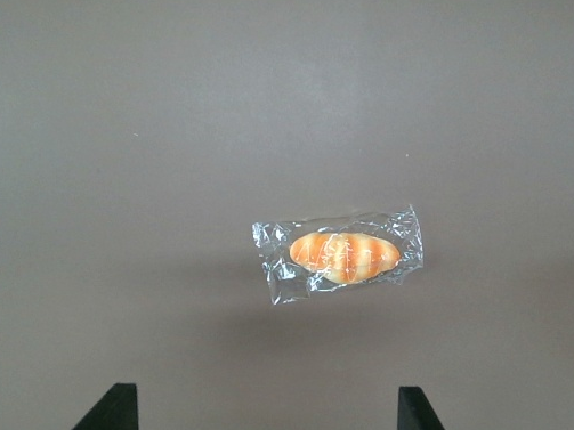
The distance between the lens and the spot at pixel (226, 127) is 542 millimeters.
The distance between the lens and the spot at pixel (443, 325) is 567 millimeters.
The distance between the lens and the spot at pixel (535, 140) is 535 millimeters.
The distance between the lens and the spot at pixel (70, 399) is 590 millimeters.
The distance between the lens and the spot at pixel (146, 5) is 525 millimeters.
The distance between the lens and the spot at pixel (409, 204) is 548 millimeters.
